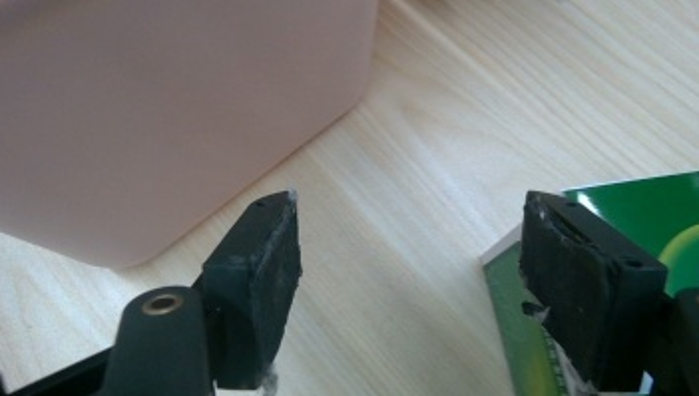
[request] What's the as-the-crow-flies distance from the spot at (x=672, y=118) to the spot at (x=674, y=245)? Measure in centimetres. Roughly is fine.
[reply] 14
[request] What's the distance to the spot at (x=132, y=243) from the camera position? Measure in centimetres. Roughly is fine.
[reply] 16
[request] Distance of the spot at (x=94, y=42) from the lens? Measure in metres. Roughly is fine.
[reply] 0.09
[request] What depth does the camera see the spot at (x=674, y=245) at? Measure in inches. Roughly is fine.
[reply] 4
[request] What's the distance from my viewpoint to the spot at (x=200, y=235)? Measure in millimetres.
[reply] 187
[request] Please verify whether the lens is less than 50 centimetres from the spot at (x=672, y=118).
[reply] Yes.
